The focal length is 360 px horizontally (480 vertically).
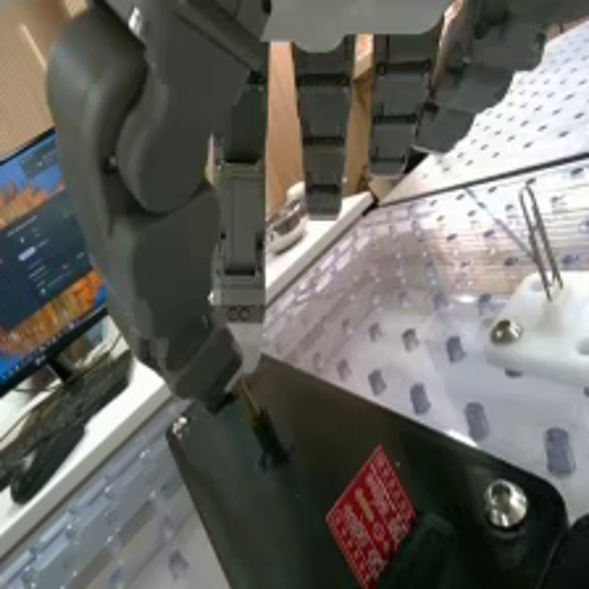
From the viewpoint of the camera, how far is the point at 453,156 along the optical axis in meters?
0.363

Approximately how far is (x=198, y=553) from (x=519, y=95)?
45.3cm

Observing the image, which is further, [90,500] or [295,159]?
[295,159]

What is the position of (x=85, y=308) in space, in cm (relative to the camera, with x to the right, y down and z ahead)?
(-48.0, 2.6, 80.6)

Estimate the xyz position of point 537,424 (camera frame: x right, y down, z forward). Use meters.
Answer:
(0.071, 0.029, 0.106)

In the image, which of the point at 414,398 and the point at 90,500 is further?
the point at 90,500

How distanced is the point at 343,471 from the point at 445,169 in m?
0.286

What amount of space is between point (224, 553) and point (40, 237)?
87.0 centimetres

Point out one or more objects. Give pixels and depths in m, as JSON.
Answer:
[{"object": "black plate", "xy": [353, 440], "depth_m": 0.130}]

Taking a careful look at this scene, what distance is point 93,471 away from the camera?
497mm

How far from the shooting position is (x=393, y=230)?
0.297 m

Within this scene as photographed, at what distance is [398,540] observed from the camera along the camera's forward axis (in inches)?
3.50

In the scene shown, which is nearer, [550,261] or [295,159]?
[550,261]

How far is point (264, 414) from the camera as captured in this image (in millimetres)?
145

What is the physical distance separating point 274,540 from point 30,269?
88.4cm

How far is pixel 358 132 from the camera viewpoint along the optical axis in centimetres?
328.5

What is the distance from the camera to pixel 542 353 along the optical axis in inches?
4.51

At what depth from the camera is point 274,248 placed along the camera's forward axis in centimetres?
74.1
